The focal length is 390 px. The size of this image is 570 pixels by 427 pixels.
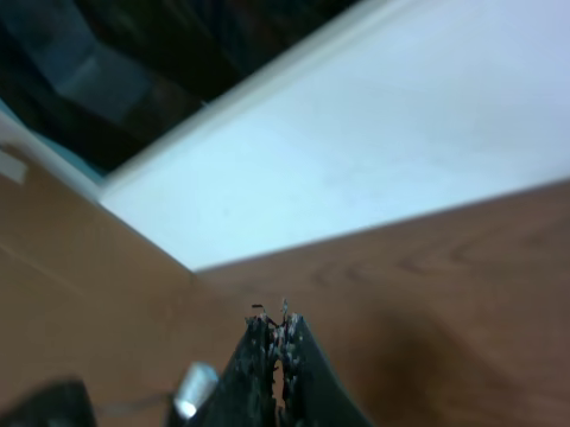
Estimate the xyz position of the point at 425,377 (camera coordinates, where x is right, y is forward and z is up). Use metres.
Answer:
(0.195, 0.543, -0.229)

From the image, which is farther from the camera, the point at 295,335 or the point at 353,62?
the point at 353,62

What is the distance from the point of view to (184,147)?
78.1 centimetres

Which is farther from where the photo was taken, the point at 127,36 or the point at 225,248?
the point at 127,36

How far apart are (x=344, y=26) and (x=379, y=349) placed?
1.592ft

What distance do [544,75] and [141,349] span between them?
3.477 feet

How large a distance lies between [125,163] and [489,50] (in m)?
0.827

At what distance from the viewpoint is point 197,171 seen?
0.827m

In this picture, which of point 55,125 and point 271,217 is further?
point 55,125

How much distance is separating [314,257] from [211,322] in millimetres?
320

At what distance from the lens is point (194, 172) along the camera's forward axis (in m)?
0.833

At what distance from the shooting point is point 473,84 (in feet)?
1.719

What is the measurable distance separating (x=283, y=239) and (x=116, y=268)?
0.482 m

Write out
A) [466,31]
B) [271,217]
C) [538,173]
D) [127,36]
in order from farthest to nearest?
[127,36] → [271,217] → [538,173] → [466,31]

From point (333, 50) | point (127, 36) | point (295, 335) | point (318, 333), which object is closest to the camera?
point (295, 335)

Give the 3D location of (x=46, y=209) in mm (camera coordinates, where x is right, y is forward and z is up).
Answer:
(-603, 946, 10)

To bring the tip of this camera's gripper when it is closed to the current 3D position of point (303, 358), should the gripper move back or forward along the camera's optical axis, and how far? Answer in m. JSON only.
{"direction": "back", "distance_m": 0.024}

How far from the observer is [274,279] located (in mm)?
909

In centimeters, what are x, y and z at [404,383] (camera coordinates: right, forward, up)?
(17.0, 55.7, -24.4)

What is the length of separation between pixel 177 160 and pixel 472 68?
57.3 centimetres

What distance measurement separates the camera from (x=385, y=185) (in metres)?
0.709

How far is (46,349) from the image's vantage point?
34.32 inches

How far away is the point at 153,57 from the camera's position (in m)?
1.266

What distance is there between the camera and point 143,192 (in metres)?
0.954

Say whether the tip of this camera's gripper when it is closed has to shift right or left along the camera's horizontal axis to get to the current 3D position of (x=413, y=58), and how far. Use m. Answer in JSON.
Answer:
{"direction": "right", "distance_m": 0.175}

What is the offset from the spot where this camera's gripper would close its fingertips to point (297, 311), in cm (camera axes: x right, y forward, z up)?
(2.9, 69.6, -16.6)

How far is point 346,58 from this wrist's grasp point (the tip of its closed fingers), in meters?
0.522
